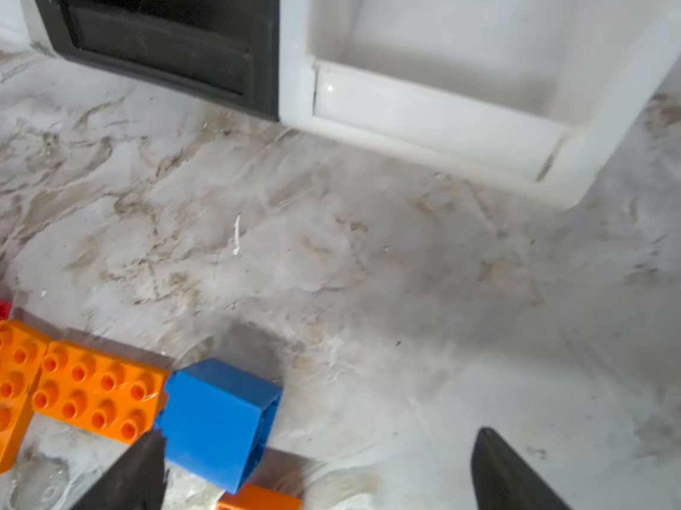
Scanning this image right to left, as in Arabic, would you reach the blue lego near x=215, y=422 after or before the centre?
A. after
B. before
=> A
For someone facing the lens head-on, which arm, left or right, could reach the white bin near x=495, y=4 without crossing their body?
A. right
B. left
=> B
